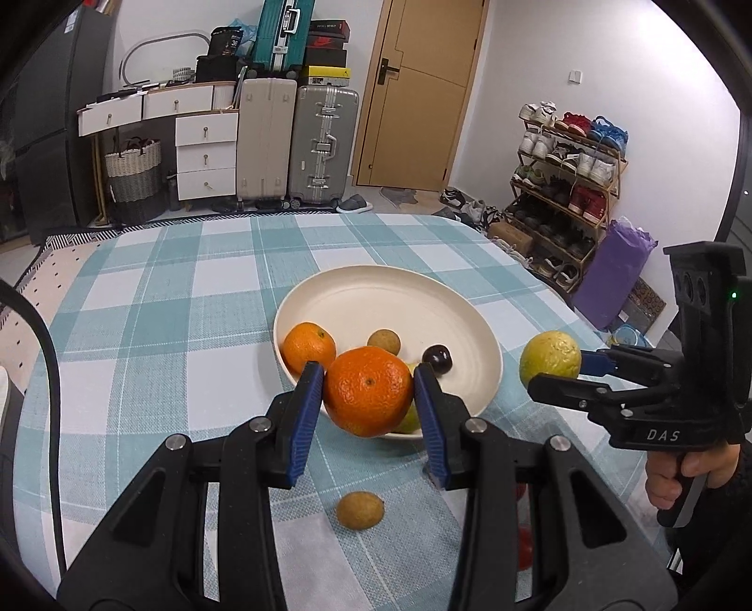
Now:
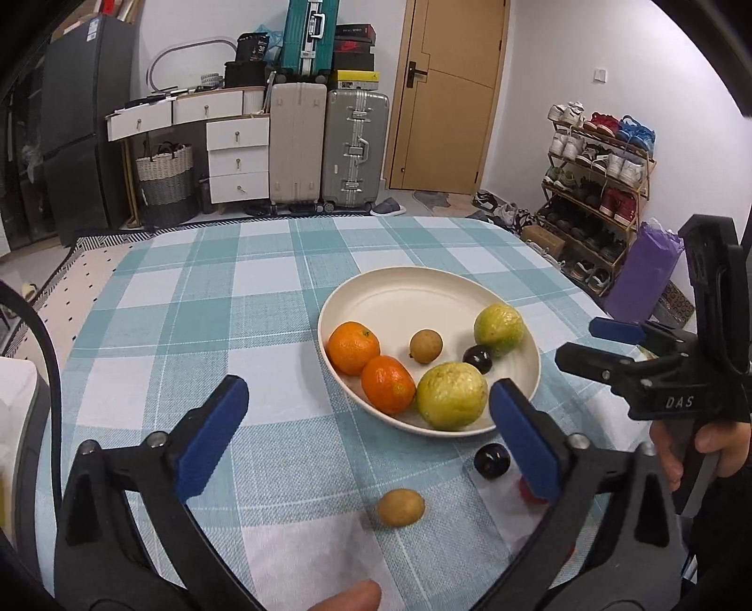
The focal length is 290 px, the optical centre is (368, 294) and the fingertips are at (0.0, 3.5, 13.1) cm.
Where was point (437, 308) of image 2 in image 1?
[397, 307]
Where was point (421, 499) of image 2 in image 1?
[380, 502]
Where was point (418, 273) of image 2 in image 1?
[378, 271]
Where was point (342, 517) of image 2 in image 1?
[302, 520]
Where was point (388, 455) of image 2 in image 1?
[347, 457]
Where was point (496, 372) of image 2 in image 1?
[457, 374]
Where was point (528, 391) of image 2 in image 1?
[489, 391]
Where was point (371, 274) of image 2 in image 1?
[329, 273]
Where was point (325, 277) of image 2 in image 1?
[283, 276]
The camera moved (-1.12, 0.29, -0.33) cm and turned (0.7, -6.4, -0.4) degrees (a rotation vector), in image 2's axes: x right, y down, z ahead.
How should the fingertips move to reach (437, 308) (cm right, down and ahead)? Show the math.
Match in image 1: (397, 307)
Lens distortion: small
Corrected for the turn = (397, 307) rotated by (-0.7, 6.4, 0.4) degrees = (430, 311)
Disparity in x = 430 − 437 = -7 px, too small to triangulate
Estimated depth ≈ 34.4 cm
Right of the camera ≈ 8.5 cm
Down from the camera ≈ 1.7 cm
From the fingertips = (right, down, depth) − fingertips = (8.5, 1.7, 34.4) − (0.0, 3.5, 13.1) = (8.5, -1.8, 21.3) cm
Would closing now pinch that exact spot? no
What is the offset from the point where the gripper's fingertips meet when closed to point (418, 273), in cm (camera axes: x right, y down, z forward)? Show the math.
Match in image 1: (378, 271)
Lens distortion: small
Corrected for the turn = (378, 271) rotated by (-0.7, 6.4, 0.4) degrees = (411, 275)
Disparity in x = 411 − 418 = -7 px, too small to triangulate
Estimated depth ≈ 36.8 cm
Right of the camera = (x − centre x) × depth / focal length = (418 − 368) × 36.8 / 290 = 6.3 cm
Down from the camera = (y − centre y) × depth / focal length = (273 − 294) × 36.8 / 290 = -2.7 cm
From the fingertips = (right, down, depth) − fingertips = (6.3, -2.7, 36.8) − (0.0, 3.5, 13.1) = (6.3, -6.2, 23.7) cm
Would closing now pinch that exact spot? no
